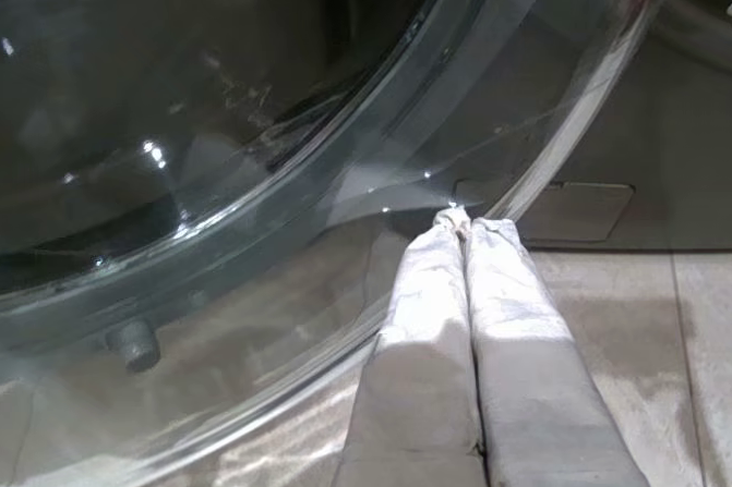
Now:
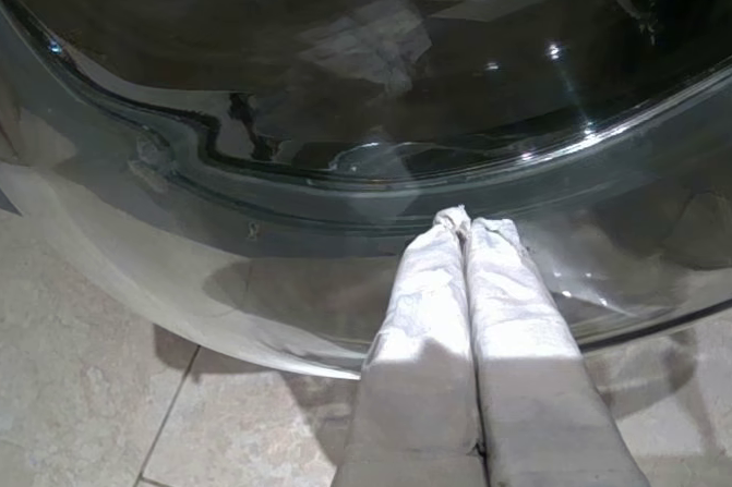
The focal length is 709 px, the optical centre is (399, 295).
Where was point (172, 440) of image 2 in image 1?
out of view
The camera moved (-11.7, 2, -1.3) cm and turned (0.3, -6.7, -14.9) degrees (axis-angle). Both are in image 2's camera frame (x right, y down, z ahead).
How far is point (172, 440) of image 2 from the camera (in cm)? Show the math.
In image 1: out of view, so can't triangulate
Estimated depth: about 73.1 cm
